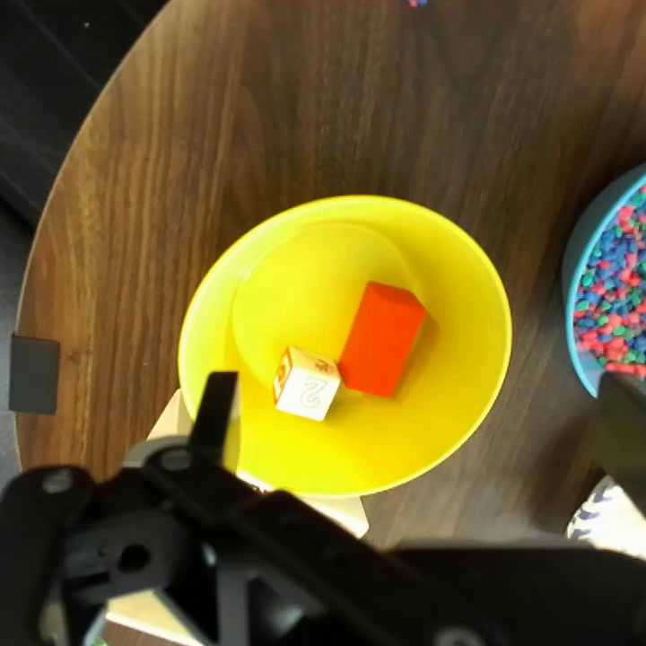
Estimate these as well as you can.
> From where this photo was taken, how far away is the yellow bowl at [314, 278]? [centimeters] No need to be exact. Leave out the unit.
39
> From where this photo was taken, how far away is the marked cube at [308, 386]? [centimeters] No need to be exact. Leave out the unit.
38
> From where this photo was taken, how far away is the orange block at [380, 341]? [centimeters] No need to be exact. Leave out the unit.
38
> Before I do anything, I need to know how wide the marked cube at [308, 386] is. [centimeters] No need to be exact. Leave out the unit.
4
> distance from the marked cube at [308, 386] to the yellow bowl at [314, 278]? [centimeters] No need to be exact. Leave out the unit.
6
